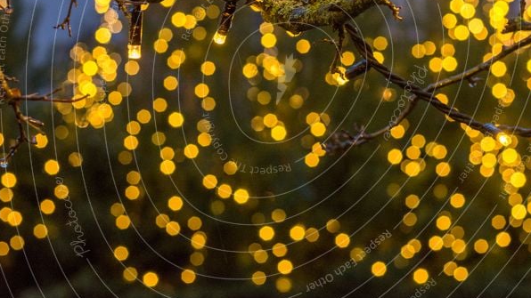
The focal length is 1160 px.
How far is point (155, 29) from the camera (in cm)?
123.3
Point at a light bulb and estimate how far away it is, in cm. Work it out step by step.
Location: (134, 34)
Edges: (133, 59), (137, 5)
Span in the image = √((137 - 133)² + (59 - 5)²) = 54 px
Real span ≈ 4.3 cm
Distance = focal length · real span / span in the image = 1160 · 4.3 / 54 = 92.4 cm
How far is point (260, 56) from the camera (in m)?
1.226
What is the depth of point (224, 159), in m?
1.231
